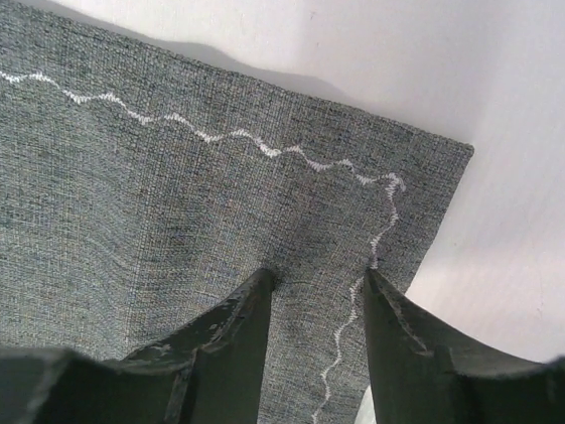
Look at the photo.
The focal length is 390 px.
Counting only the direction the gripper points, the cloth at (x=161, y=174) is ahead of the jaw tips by 2.0 cm.
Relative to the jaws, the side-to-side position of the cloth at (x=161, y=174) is 5.3 cm left.
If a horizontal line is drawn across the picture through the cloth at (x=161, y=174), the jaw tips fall below it.
